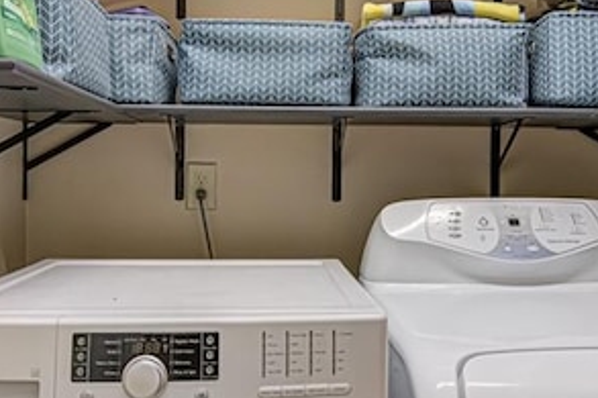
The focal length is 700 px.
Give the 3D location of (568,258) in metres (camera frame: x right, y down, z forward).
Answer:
(0.61, 0.13, 1.59)

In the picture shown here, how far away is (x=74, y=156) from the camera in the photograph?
1930 mm

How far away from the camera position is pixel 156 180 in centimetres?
193

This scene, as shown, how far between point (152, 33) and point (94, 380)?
86cm

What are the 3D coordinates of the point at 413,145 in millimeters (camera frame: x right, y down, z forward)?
(320, -148, 1957)

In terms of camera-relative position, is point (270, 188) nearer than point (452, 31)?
No

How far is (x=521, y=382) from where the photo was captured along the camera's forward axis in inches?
40.2

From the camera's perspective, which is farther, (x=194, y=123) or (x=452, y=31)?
(x=194, y=123)

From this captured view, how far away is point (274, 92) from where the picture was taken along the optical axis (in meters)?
1.59

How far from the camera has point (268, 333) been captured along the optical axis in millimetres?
1031

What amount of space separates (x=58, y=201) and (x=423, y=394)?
1272mm

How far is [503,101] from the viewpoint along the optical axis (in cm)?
160

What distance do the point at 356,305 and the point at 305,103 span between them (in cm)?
61

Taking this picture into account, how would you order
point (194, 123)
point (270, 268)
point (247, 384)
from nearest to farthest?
point (247, 384), point (270, 268), point (194, 123)

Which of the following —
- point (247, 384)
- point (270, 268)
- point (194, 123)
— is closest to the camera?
point (247, 384)

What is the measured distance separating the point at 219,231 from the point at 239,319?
92 centimetres

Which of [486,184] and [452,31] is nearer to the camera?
[452,31]

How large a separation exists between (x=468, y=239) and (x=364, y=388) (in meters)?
0.65

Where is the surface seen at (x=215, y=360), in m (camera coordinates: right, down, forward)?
(-0.12, 0.23, 1.02)

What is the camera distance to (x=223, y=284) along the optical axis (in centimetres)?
133

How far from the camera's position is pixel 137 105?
1559 millimetres

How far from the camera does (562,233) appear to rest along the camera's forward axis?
1.61 metres

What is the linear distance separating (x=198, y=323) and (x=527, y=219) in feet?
2.99
